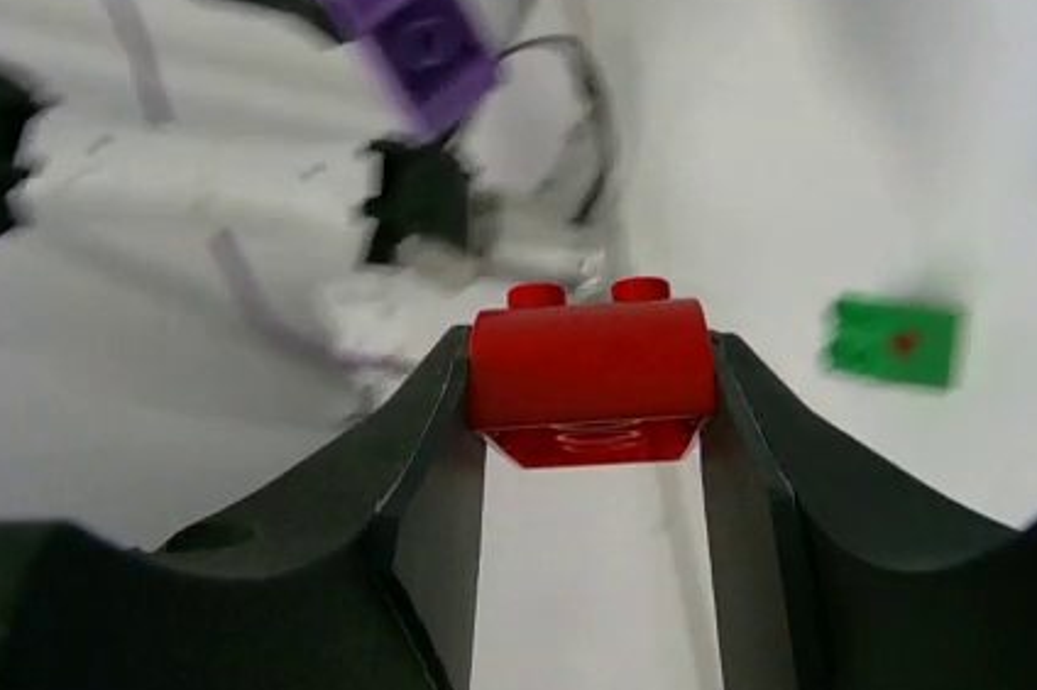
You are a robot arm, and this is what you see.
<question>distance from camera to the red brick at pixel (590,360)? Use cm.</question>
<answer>About 12.3 centimetres from the camera.</answer>
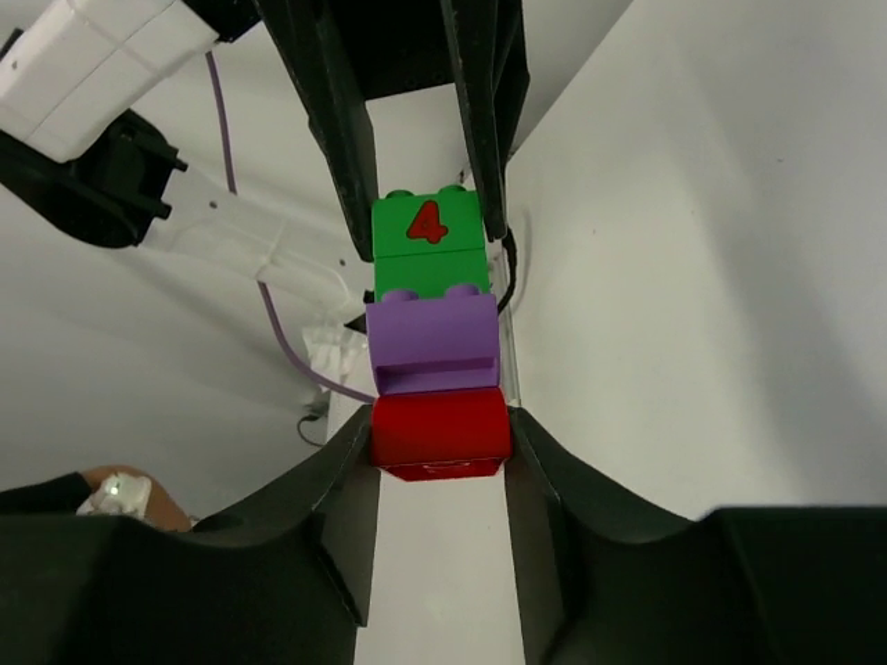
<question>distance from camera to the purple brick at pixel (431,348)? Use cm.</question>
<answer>About 13.1 centimetres from the camera.</answer>
